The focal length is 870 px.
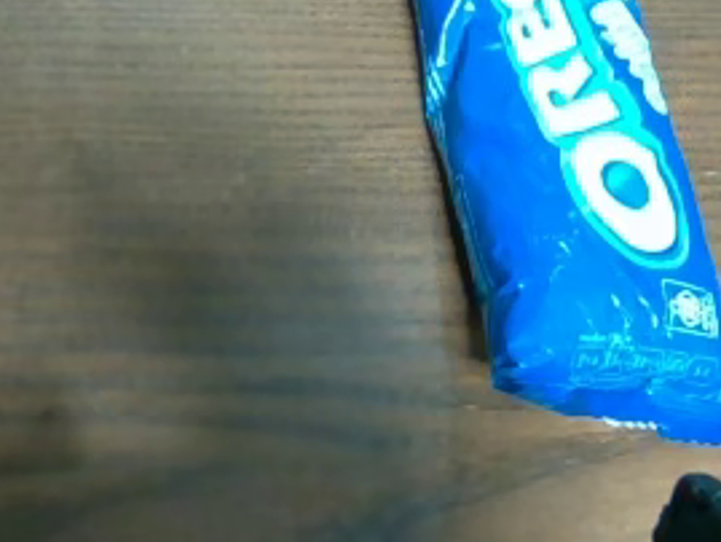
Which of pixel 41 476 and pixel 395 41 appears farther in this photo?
pixel 395 41

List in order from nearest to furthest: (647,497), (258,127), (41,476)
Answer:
1. (41,476)
2. (647,497)
3. (258,127)

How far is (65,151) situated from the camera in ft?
0.66

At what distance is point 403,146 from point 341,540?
0.310 ft

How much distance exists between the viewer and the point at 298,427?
0.18 metres

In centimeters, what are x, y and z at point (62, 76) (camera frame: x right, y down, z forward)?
(-7.5, -4.9, 20.9)

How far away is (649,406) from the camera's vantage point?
0.18m

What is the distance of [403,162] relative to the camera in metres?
0.21

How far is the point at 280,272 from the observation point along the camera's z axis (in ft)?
0.65

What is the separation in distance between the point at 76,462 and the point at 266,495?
3.9 centimetres

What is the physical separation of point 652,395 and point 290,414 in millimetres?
72

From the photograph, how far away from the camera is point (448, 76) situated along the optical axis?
0.695 feet

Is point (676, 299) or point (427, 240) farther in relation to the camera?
point (427, 240)

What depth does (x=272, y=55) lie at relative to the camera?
222 mm

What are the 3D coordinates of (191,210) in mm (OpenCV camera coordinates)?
(-40, -14, 200)

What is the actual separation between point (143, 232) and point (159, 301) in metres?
0.02

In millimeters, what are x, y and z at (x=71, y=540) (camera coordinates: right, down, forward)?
(-57, 52, 168)

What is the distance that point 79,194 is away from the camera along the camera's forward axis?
0.20m

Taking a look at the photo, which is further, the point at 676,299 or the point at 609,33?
the point at 609,33

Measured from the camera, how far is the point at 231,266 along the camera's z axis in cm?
19.6

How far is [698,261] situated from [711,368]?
22 mm

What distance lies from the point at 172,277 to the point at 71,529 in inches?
2.23

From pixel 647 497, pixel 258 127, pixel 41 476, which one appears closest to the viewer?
pixel 41 476
